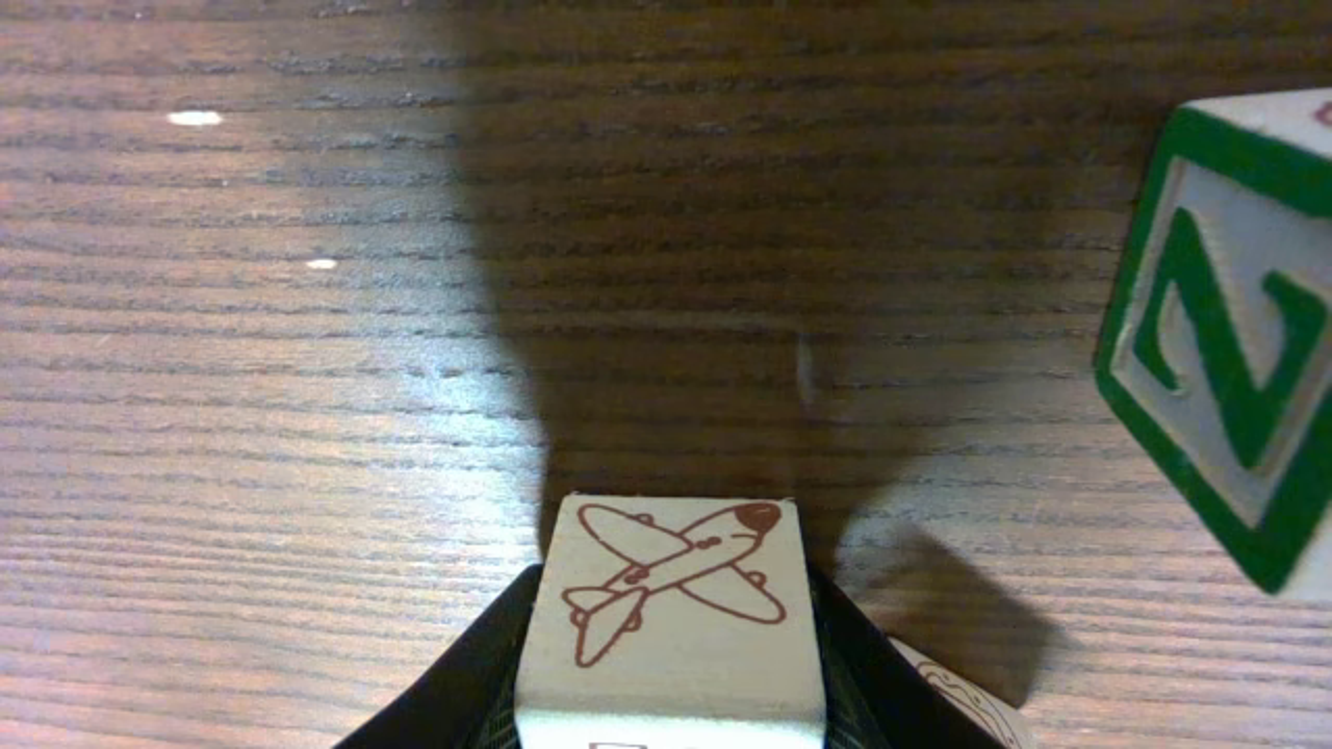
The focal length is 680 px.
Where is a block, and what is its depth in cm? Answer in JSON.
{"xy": [669, 664], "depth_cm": 6.8}
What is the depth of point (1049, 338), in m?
0.07
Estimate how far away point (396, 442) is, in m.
0.09
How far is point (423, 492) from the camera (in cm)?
9.0
